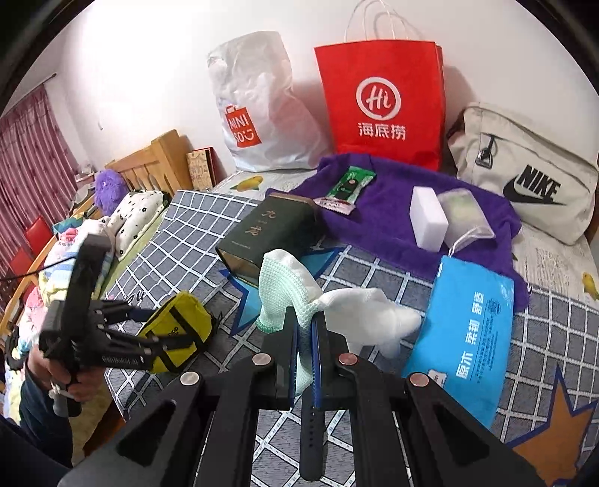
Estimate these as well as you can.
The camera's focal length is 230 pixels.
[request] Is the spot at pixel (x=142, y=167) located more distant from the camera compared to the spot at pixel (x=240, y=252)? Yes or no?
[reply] Yes.
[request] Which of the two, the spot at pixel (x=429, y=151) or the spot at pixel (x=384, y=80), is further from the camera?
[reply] spot at pixel (x=429, y=151)
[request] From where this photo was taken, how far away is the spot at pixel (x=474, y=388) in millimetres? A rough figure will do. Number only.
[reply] 109
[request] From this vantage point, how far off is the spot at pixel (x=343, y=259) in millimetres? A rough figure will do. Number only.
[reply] 291
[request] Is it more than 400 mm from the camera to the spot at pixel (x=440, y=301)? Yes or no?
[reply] No.
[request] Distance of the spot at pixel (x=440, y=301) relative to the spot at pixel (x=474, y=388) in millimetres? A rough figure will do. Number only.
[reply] 81
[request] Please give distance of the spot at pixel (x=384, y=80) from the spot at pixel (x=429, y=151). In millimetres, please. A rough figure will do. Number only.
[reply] 153
